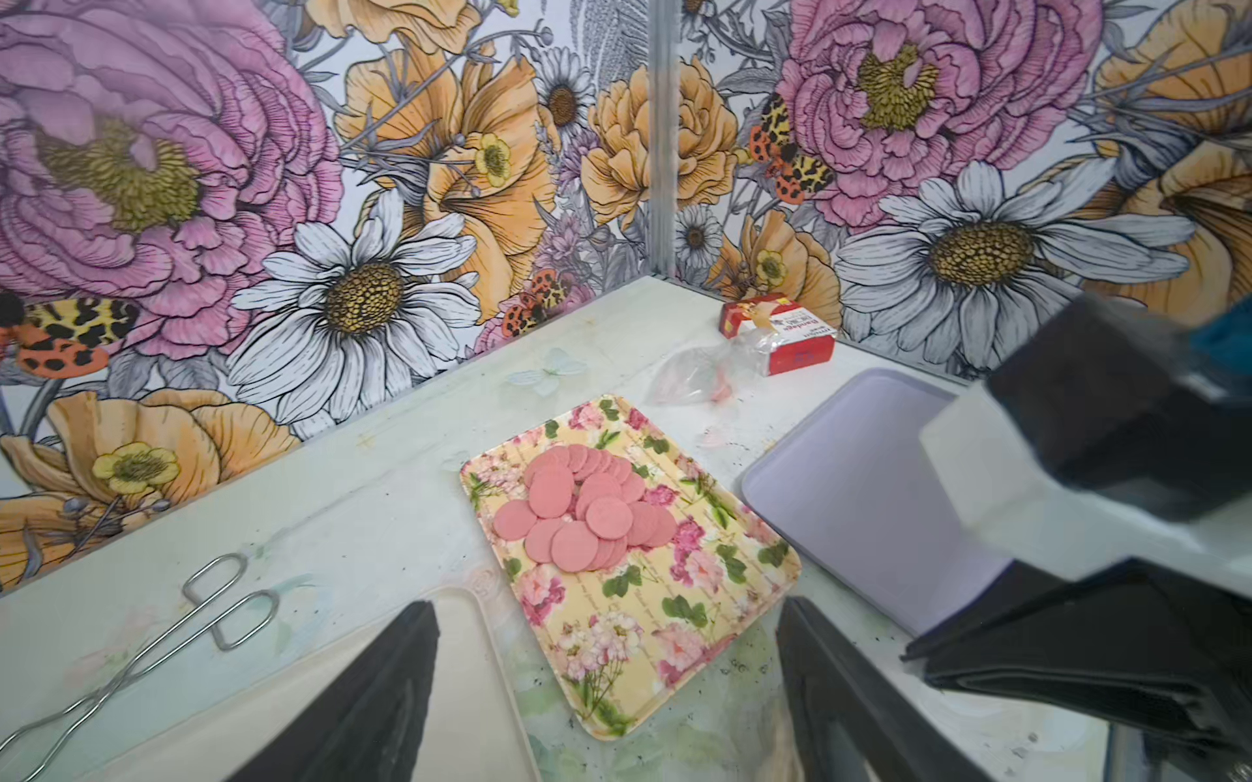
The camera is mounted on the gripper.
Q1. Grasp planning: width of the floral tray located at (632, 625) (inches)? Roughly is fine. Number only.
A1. 12

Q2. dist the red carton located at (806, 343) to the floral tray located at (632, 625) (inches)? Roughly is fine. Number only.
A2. 16

